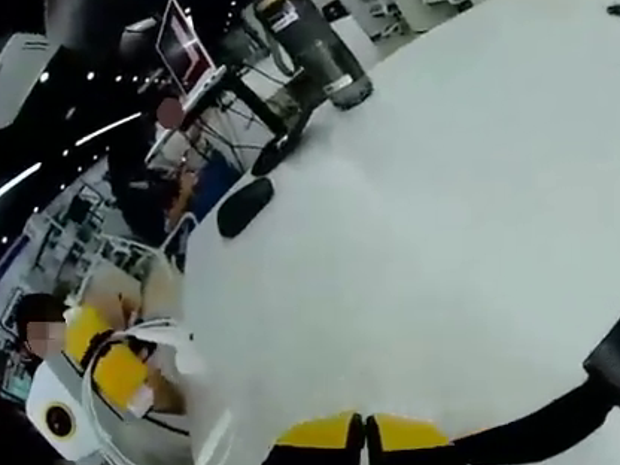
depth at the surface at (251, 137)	182.6 centimeters
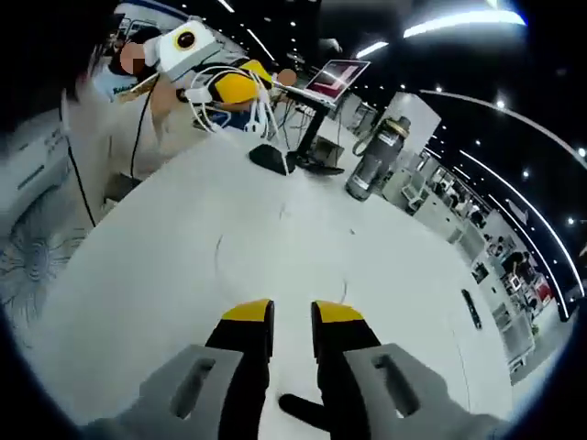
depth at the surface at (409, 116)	327.9 centimeters
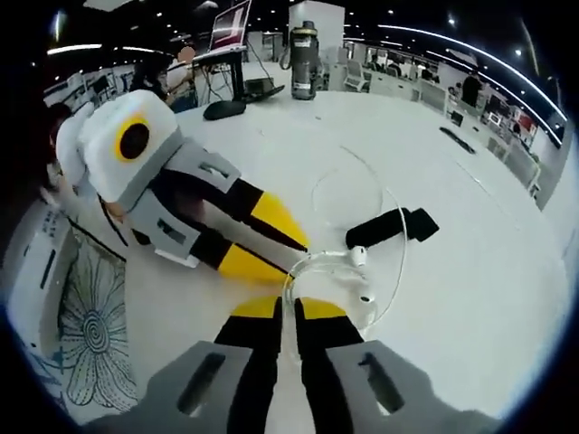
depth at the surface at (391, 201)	19.6 centimeters
